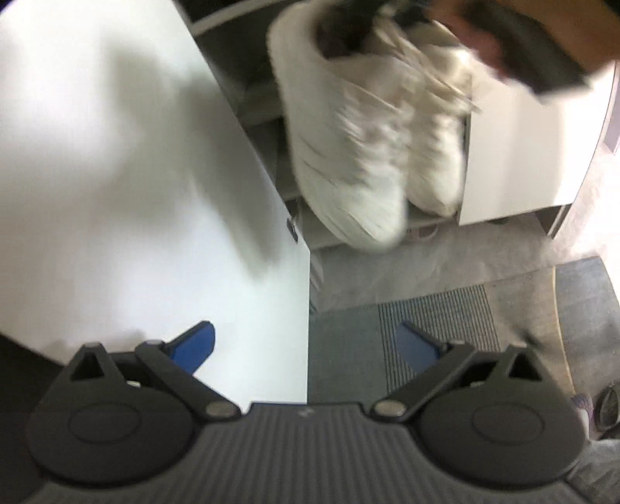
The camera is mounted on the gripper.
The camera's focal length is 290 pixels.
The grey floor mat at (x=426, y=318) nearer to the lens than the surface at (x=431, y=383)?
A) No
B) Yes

A) No

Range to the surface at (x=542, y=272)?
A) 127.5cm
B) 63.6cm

B) 63.6cm

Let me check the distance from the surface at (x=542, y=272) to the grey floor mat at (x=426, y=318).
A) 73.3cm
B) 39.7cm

B) 39.7cm

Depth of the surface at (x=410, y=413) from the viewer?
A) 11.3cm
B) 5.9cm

B) 5.9cm

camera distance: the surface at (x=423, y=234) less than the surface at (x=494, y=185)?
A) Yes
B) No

B) No

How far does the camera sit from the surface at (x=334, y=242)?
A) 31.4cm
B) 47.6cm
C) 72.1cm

C) 72.1cm

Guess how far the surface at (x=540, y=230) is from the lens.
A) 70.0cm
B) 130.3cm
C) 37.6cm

A) 70.0cm

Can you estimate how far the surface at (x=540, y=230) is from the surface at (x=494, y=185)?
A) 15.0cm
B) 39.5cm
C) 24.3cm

B) 39.5cm

